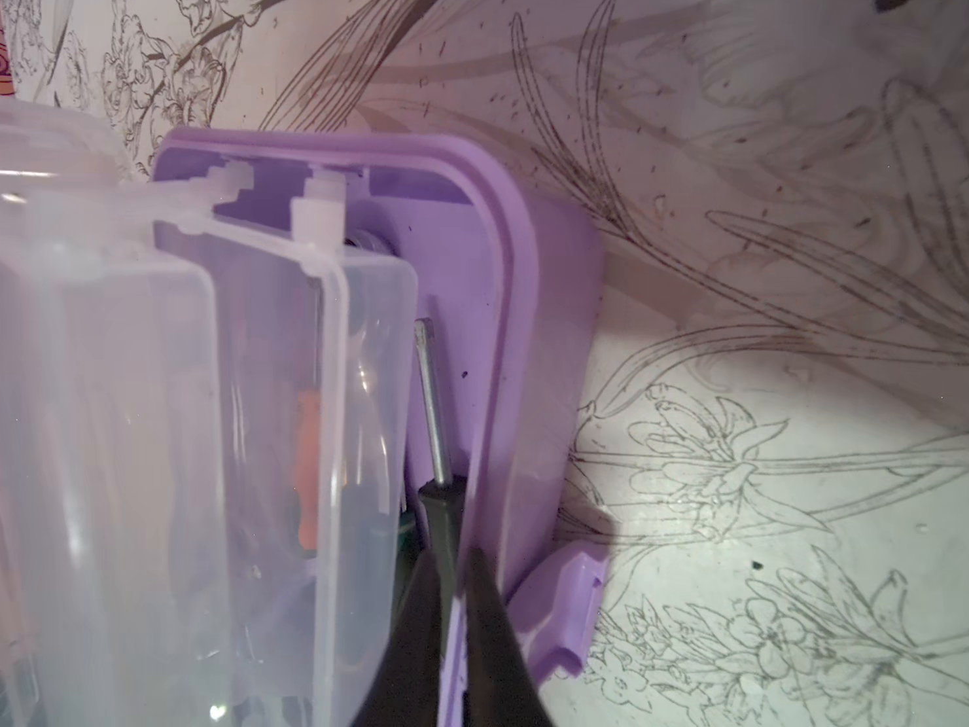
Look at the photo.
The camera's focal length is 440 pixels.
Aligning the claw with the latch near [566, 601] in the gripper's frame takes 38 mm right and 55 mm down.
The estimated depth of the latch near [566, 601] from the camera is 148 mm.
